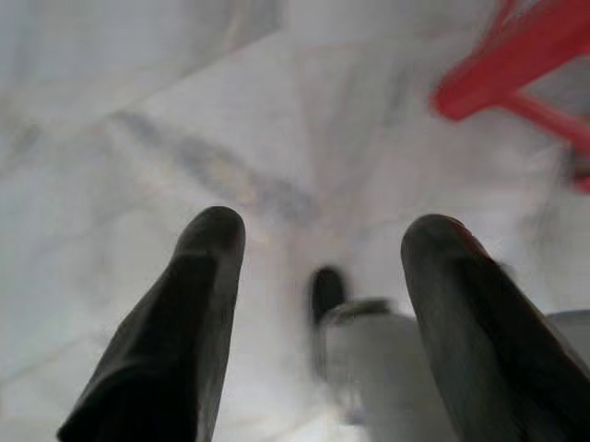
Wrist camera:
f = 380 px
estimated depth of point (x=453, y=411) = 75mm.
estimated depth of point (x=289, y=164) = 650mm.
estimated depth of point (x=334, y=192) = 650mm.
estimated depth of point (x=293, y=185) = 649mm.
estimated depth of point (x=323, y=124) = 653mm.
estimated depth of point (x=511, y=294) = 67mm.
